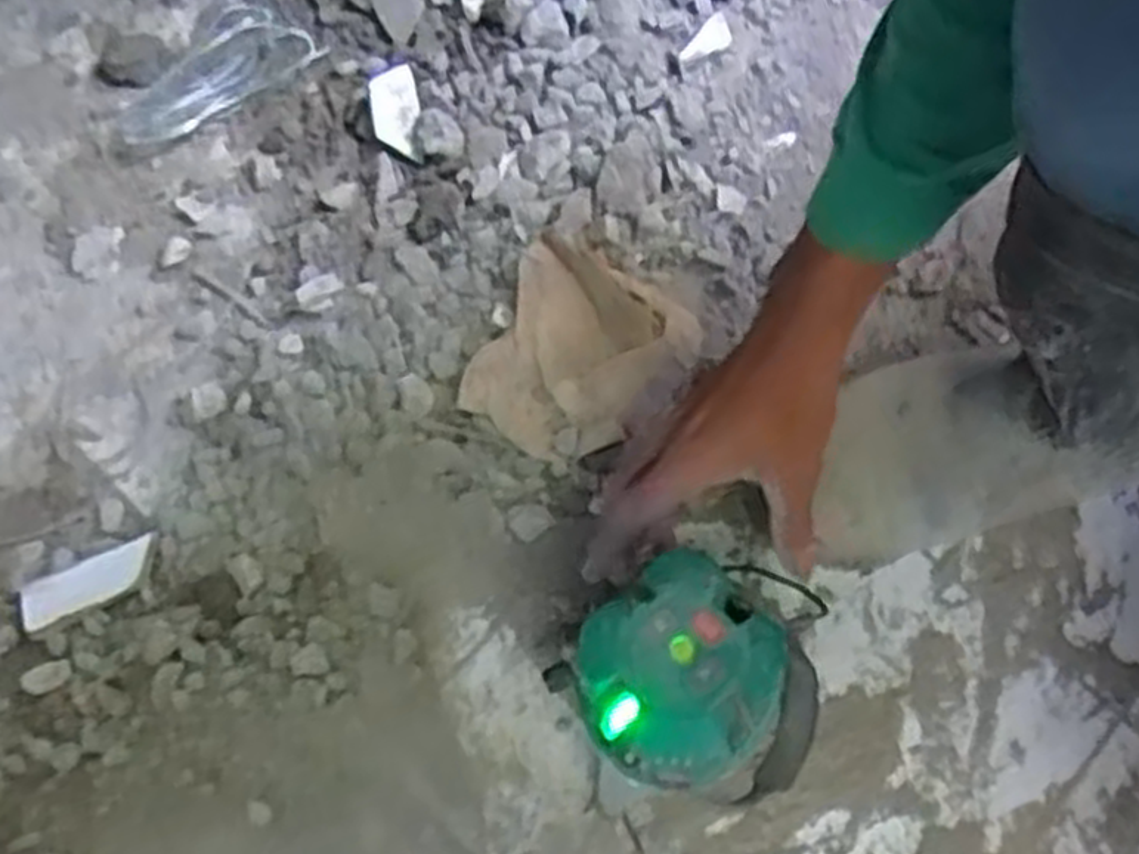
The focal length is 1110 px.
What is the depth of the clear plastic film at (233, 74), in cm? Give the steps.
Endpoints: (125, 146), (286, 20)
Actual size ≈ 13.9 cm
Size in pixels = √((286 − 125)² + (146 − 20)²) = 204 px
Distance from the camera = focal length × actual size ÷ size in pixels = 1110 × 13.9 ÷ 204 = 75.6 cm
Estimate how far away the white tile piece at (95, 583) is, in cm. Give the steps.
Endpoints: (20, 613), (148, 558)
Actual size ≈ 7.9 cm
Size in pixels = √((148 − 20)² + (613 − 558)²) = 139 px
Distance from the camera = focal length × actual size ÷ size in pixels = 1110 × 7.9 ÷ 139 = 63.1 cm
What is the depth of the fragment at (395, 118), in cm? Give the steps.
Endpoints: (402, 63), (417, 163)
Actual size ≈ 6.6 cm
Size in pixels = √((417 − 402)² + (163 − 63)²) = 101 px
Distance from the camera = focal length × actual size ÷ size in pixels = 1110 × 6.6 ÷ 101 = 72.5 cm
